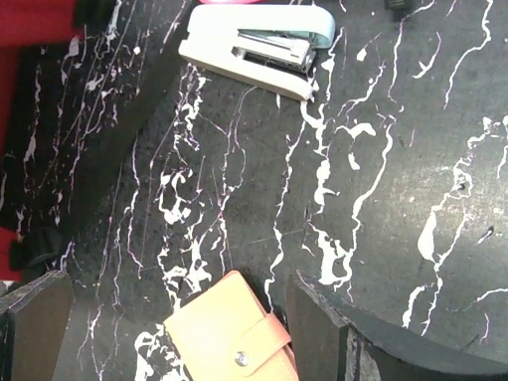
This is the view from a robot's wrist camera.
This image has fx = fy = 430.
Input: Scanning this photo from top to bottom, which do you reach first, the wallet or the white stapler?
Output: The white stapler.
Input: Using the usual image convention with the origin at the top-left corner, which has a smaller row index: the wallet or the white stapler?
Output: The white stapler.
